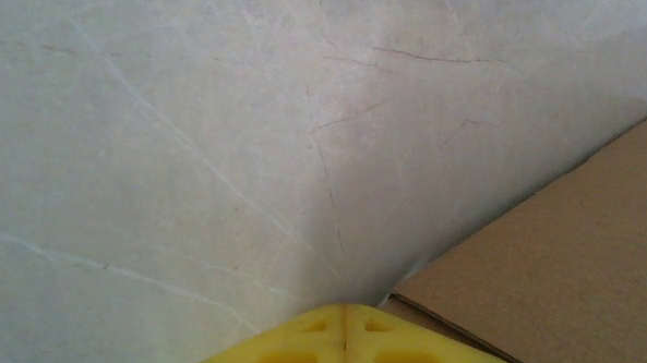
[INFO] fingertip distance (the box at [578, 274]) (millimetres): 48
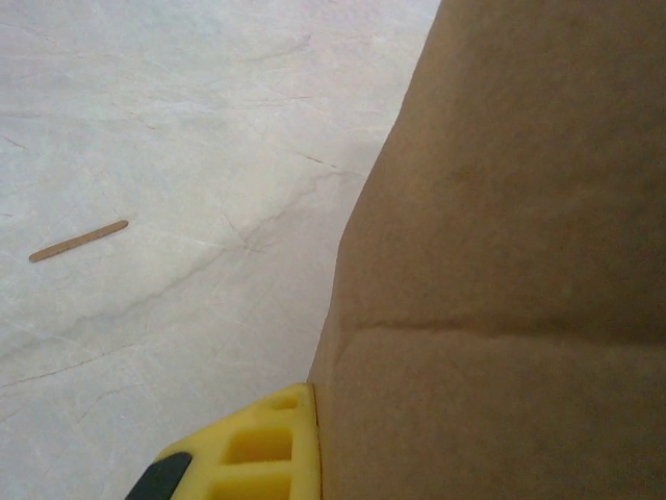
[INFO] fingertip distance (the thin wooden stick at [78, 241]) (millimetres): 141
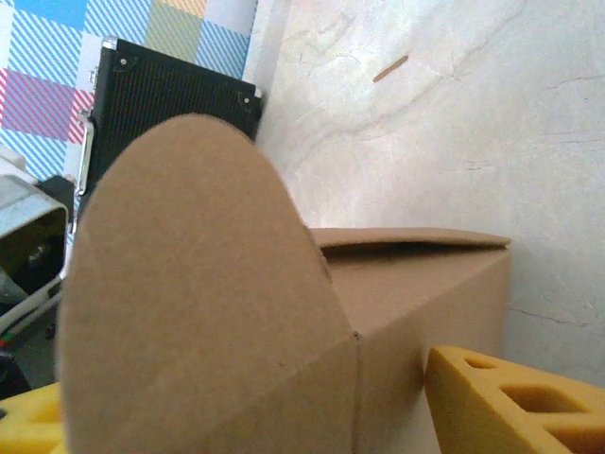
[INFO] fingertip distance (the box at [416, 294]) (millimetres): 36
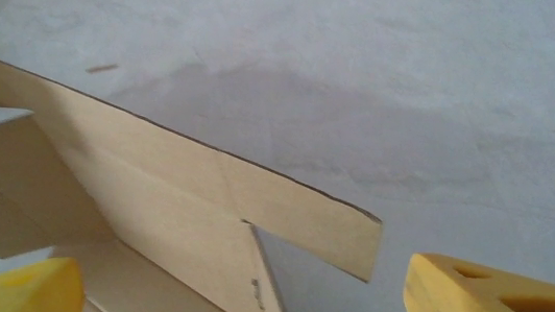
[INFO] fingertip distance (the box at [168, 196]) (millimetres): 125
